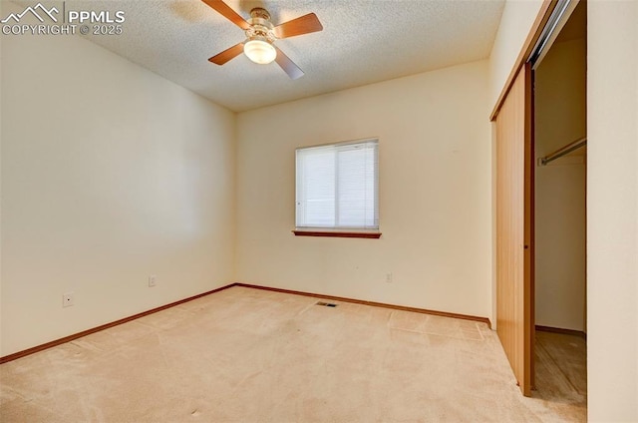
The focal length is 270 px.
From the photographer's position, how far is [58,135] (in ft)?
7.29

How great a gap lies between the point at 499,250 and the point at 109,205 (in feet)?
11.5

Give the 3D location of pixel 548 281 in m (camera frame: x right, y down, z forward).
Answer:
(2.08, 0.64, 2.48)

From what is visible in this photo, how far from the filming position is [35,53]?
210 centimetres

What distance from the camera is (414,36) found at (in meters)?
2.35

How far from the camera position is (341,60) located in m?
2.71

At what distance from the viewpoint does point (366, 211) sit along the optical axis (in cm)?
325

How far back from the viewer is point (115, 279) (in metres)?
2.62

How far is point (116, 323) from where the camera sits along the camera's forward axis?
259cm

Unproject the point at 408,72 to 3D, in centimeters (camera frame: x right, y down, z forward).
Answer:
(96, -149, 294)

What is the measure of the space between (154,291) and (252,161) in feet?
6.82

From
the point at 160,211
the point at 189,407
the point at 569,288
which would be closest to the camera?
the point at 189,407

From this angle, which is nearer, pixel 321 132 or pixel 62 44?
pixel 62 44

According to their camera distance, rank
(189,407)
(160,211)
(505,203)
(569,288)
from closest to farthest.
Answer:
1. (189,407)
2. (505,203)
3. (569,288)
4. (160,211)

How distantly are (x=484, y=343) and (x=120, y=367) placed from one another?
2.73 meters

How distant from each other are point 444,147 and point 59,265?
3.63m

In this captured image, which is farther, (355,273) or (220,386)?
(355,273)

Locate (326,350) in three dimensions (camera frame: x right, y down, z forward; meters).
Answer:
(0.06, 1.08, 2.13)

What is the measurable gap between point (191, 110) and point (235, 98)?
0.57m

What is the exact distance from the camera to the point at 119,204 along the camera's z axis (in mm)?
2639

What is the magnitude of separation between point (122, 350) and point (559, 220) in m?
3.80

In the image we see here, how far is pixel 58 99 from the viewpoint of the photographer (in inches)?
87.6

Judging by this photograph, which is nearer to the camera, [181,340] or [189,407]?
[189,407]
